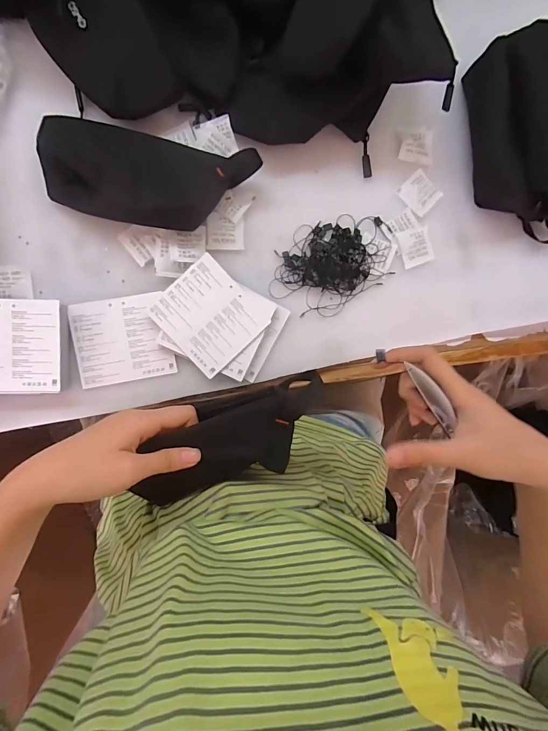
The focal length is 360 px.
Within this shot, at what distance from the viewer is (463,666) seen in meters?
0.21

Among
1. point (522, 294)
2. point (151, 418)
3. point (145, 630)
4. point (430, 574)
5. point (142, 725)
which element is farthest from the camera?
point (430, 574)

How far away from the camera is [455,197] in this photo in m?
0.42

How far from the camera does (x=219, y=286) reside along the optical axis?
0.38 m

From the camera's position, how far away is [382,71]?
343 mm

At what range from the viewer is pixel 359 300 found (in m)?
0.42

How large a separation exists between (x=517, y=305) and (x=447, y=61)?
26.1 centimetres

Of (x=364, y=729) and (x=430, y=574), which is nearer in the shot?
(x=364, y=729)

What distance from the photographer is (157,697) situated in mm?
183

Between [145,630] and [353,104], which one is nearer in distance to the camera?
[145,630]

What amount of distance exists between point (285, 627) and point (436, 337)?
1.118 ft

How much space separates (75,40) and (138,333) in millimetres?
279

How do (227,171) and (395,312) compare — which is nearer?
(227,171)

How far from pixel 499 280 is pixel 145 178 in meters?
0.40

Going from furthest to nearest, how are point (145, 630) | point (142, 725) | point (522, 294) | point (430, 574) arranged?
point (430, 574) > point (522, 294) > point (145, 630) > point (142, 725)

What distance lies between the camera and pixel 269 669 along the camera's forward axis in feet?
0.67

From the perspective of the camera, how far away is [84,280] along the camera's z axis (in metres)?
0.39

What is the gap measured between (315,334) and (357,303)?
0.06 m

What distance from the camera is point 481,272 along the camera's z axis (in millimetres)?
428

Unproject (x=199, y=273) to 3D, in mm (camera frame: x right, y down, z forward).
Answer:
(-78, -97, 382)

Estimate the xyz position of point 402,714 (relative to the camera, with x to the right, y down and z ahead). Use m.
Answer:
(0.064, 0.175, 0.182)

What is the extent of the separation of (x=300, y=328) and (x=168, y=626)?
0.947 feet

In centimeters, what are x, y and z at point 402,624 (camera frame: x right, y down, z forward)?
(8.1, 16.3, 22.9)
